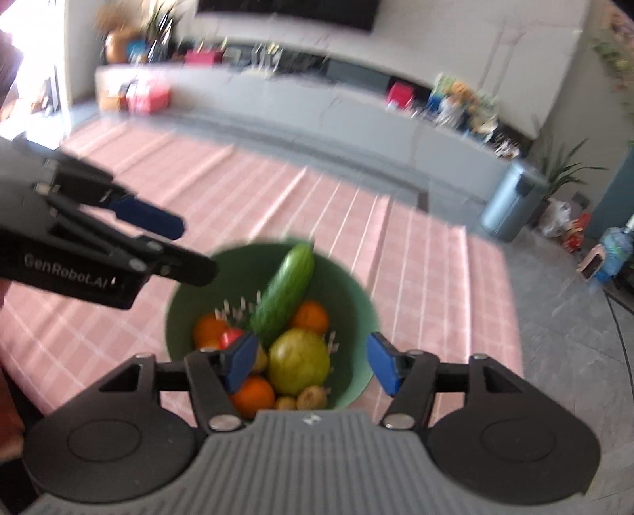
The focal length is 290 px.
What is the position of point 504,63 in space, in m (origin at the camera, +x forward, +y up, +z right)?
(1.159, 1.203, 1.128)

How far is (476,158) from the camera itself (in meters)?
1.438

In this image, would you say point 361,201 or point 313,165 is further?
point 313,165

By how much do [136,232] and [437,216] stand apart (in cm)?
132.6

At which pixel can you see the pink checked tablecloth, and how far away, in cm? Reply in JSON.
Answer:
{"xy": [416, 254], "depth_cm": 47.9}

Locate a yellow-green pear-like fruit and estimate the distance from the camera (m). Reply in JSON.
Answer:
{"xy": [299, 361], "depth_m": 0.255}

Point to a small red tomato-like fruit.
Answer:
(232,337)

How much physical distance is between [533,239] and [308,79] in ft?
5.602

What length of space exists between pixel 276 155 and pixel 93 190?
143.7cm

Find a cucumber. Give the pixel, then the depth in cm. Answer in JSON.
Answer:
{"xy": [283, 295], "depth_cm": 28.8}

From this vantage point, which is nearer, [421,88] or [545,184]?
[545,184]

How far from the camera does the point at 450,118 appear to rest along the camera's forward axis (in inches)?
57.00

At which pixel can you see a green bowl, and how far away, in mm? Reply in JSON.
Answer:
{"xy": [349, 293], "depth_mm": 311}

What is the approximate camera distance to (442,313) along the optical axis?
40.3cm

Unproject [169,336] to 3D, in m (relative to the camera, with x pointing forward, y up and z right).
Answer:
(0.228, -0.060, -0.123)

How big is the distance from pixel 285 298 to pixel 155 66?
227.8 cm

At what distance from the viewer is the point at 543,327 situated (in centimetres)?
100.7

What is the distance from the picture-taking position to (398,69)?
145.1 centimetres

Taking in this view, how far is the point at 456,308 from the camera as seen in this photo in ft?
1.356

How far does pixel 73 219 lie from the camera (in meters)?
0.083

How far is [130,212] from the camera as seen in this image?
153 mm

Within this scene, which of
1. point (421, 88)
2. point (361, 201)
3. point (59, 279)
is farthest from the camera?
point (421, 88)
